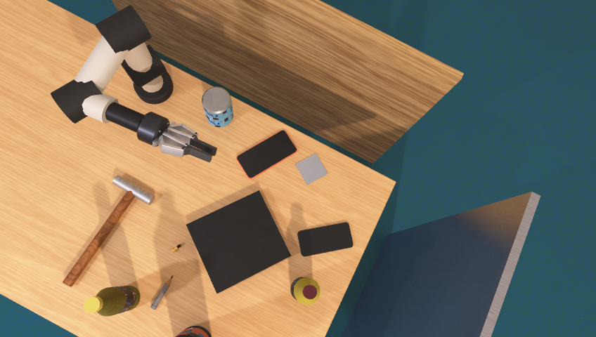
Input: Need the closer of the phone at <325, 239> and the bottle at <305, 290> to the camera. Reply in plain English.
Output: The bottle sits closer.
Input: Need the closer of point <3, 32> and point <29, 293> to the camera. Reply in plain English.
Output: Point <29, 293> sits closer.
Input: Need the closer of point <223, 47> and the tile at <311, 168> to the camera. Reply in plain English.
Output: The tile at <311, 168> sits closer.
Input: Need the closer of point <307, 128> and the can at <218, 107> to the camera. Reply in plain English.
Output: The can at <218, 107> sits closer.
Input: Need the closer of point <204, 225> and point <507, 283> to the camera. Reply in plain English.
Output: Point <507, 283> sits closer.
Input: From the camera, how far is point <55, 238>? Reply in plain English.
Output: Its depth is about 105.1 cm.
